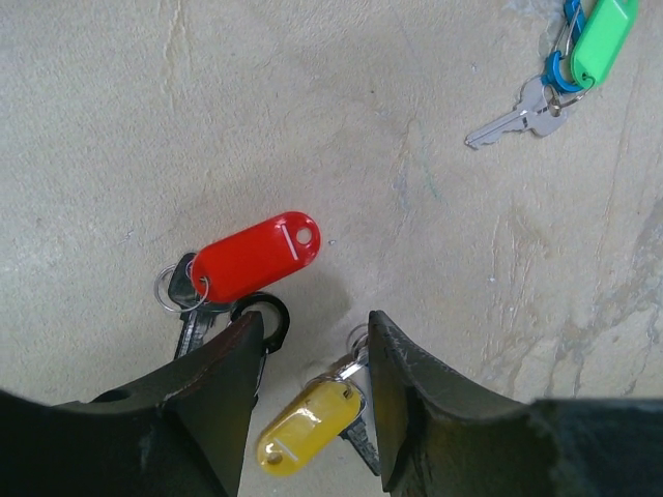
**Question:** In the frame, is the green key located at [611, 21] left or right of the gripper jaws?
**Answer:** right

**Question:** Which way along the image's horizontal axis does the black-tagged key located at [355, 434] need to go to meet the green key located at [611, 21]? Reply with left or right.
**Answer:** right

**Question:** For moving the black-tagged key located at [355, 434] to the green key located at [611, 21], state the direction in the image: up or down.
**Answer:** up

